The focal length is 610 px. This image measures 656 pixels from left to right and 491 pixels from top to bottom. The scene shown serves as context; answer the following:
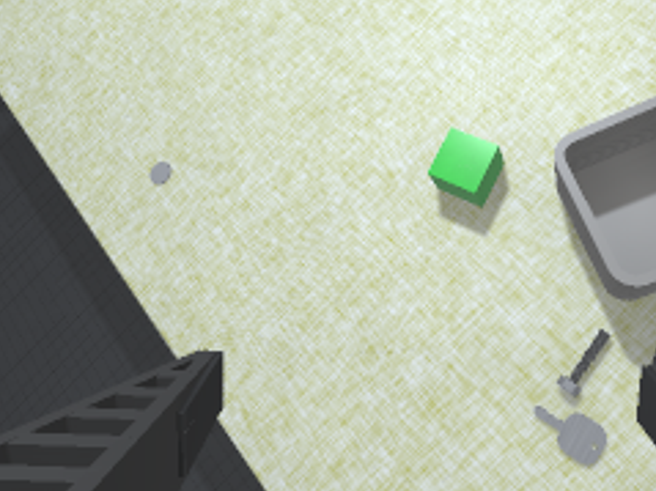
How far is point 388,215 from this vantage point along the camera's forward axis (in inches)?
17.81

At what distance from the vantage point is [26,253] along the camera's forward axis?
1537 millimetres

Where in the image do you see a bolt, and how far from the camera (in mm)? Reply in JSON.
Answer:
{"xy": [583, 363], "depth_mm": 374}

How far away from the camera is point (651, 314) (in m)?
0.372

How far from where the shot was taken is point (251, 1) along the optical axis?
547 millimetres

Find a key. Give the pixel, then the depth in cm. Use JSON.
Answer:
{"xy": [577, 434], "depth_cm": 37.2}

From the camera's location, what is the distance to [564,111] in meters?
0.418

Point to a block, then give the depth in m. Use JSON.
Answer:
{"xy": [467, 168], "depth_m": 0.399}

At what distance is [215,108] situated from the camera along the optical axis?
0.535 m

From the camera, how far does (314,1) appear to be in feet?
1.710
